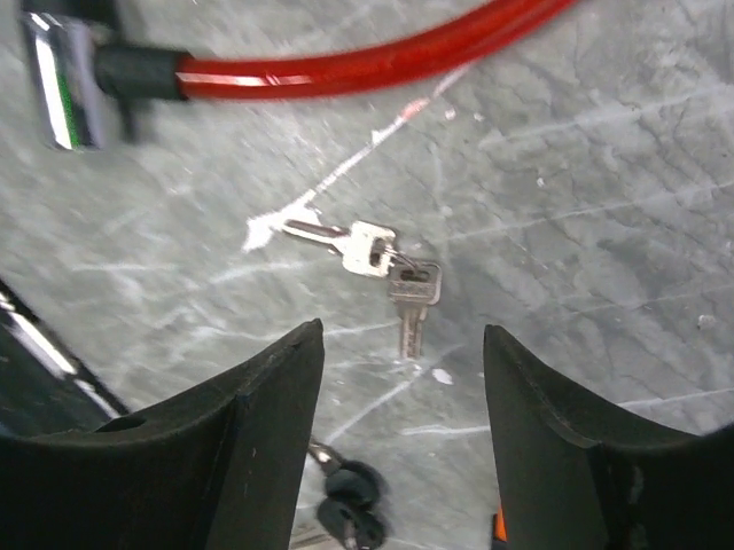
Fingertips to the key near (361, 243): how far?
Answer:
~4.5 cm
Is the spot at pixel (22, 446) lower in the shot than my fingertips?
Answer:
yes
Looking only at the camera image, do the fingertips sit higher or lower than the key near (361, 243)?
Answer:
lower
